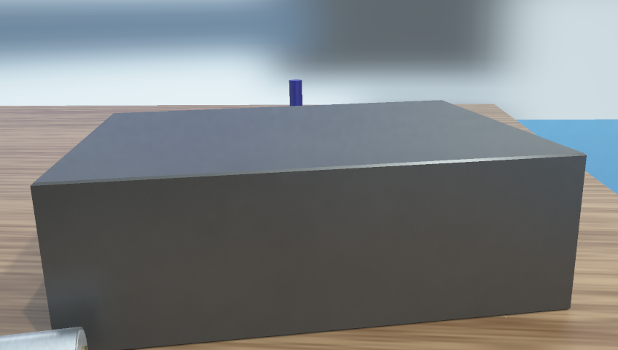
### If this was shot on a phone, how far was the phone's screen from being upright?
15 degrees

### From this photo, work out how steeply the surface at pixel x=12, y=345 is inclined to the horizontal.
20 degrees

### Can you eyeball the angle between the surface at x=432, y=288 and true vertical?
0 degrees

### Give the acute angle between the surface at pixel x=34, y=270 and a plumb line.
90 degrees

